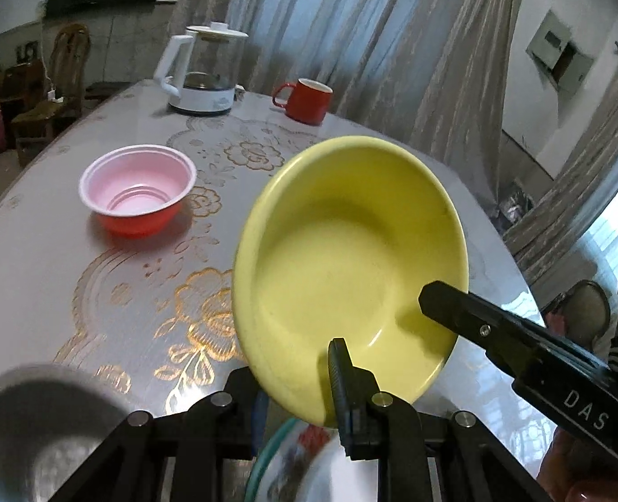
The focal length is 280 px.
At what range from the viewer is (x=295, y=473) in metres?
0.125

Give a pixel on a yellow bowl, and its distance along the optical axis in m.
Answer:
(347, 269), 0.139 m

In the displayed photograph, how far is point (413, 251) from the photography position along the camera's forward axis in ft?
0.475

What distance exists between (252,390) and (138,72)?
2077 mm

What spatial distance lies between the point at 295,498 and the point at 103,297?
208 mm

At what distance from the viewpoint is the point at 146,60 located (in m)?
1.255

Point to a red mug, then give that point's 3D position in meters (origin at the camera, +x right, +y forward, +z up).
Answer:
(304, 99), at (-0.006, 0.526, 0.321)

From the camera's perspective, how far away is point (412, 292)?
14.5 centimetres

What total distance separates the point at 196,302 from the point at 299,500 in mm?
170

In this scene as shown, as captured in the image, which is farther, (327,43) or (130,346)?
(327,43)

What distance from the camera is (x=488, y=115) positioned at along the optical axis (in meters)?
1.411

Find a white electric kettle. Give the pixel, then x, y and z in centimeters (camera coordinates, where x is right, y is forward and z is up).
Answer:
(203, 75), at (-18.4, 39.8, 32.0)

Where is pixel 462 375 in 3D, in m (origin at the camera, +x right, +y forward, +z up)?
(0.180, 0.263, -0.140)

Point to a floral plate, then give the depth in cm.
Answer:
(316, 490), 12.3 cm

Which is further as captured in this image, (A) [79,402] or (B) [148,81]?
(B) [148,81]

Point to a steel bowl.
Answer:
[31,445]

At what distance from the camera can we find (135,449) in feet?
0.155

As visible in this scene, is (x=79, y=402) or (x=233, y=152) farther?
(x=233, y=152)

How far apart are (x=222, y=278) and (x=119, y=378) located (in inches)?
4.97

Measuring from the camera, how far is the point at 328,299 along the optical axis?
0.432 ft

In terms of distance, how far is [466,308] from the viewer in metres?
0.106

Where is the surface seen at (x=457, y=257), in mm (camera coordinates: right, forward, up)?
(77, 130, -2)
